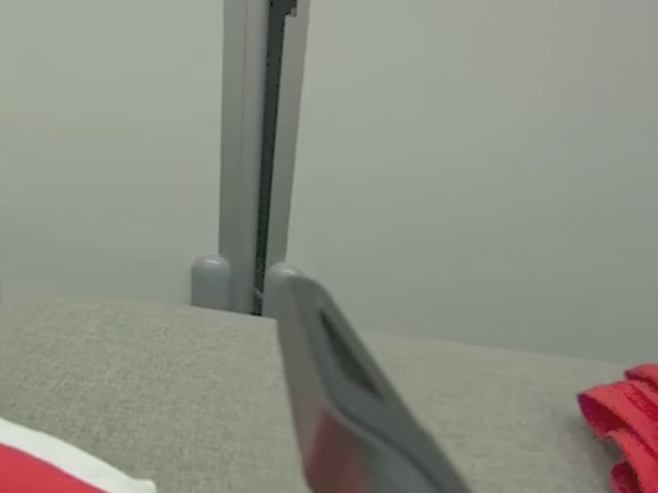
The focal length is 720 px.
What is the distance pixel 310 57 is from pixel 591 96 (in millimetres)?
205

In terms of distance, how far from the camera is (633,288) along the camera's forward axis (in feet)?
2.145

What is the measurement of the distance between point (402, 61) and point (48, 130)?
0.310 m

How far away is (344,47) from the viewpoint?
22.52 inches

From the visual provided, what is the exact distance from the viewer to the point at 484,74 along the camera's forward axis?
1.897 feet

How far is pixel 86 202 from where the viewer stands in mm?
647

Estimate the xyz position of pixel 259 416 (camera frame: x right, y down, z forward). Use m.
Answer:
(-0.030, 0.073, 0.306)

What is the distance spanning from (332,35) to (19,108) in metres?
0.283

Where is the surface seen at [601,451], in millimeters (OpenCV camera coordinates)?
(107, 84, 322)

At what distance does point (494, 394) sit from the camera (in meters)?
0.349

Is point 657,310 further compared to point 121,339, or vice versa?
point 657,310

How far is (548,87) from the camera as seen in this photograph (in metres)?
0.580

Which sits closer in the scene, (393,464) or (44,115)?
(393,464)

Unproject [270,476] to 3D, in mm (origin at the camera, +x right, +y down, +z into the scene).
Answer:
(-23, 88, 275)

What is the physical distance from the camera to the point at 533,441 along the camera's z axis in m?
0.322

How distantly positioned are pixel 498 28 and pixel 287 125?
0.169m

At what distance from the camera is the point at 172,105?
0.598m

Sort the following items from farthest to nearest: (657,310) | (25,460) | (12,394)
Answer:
(657,310), (12,394), (25,460)

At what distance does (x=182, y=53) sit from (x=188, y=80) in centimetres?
2.3

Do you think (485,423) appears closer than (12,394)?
No

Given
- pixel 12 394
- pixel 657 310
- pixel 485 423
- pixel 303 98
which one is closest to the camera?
pixel 12 394

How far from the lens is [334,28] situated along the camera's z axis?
566 millimetres

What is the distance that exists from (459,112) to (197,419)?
37.5 cm
